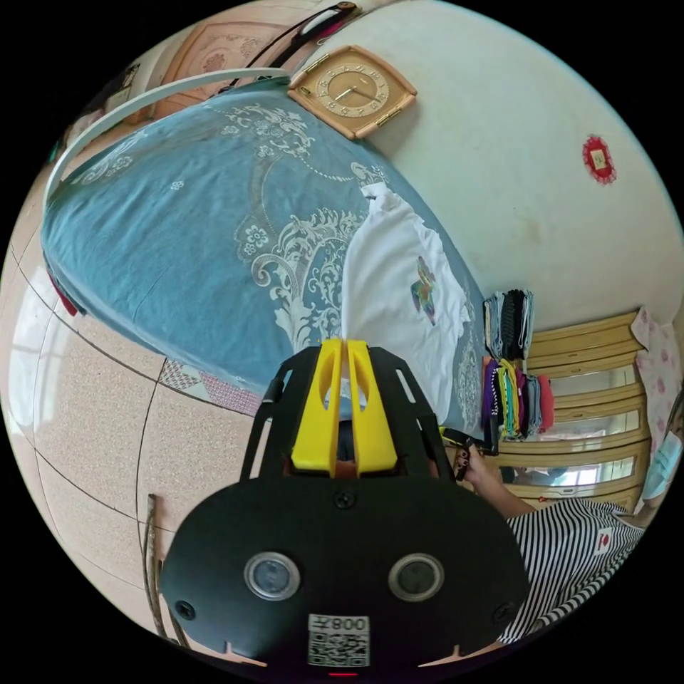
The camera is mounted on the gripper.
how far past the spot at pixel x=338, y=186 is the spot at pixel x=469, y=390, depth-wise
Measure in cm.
35.7 cm
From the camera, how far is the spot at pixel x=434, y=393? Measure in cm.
53.7 cm
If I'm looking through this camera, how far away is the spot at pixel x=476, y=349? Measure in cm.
91.0 cm
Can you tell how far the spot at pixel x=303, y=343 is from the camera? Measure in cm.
29.9 cm
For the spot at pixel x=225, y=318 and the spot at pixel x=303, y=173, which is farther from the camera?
The spot at pixel x=303, y=173
